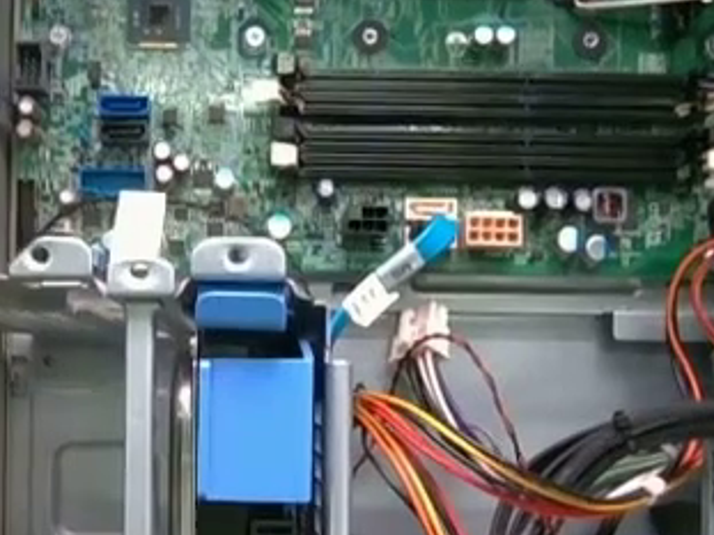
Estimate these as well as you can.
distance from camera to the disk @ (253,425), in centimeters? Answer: 16.3 cm or so.
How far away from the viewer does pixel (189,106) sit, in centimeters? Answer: Roughly 31.0 cm from the viewpoint.
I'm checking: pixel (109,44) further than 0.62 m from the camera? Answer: no
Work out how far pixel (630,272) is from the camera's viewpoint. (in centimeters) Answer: Roughly 32.3 cm.
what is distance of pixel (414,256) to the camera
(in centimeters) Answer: Its depth is about 26.3 cm.
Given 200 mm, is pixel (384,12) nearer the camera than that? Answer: no
